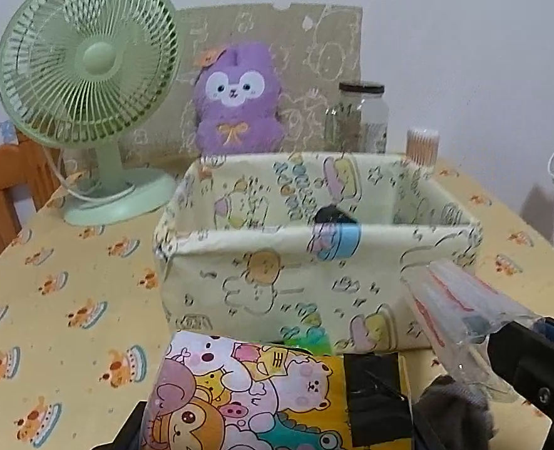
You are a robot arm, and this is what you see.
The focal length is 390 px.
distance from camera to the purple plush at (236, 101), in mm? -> 566
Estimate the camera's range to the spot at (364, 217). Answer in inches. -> 14.1
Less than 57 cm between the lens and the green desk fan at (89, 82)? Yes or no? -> yes
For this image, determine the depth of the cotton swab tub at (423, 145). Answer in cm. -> 59.6
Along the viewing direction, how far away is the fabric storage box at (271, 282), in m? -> 0.216
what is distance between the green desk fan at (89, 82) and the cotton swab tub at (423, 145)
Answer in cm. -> 49.3
